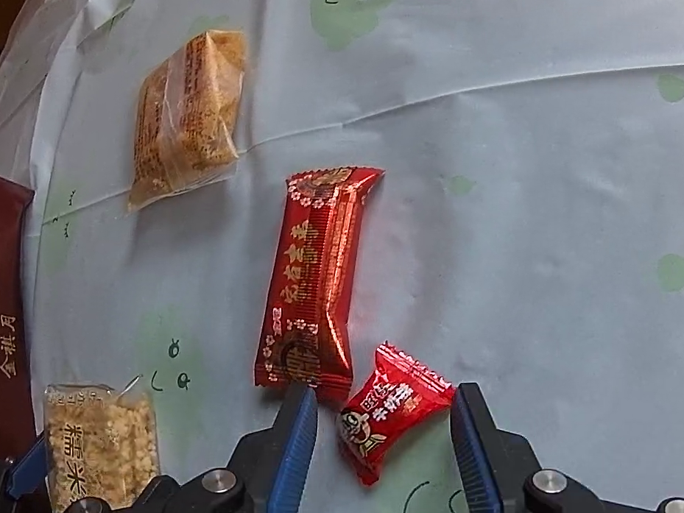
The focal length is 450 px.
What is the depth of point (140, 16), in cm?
24.6
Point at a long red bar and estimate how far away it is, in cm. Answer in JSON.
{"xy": [319, 276], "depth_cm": 14.2}
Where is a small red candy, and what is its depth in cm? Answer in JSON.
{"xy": [393, 416], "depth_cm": 12.9}
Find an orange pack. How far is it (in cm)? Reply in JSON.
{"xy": [191, 114], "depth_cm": 17.3}
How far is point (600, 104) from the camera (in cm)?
13.2
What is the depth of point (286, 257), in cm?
14.8
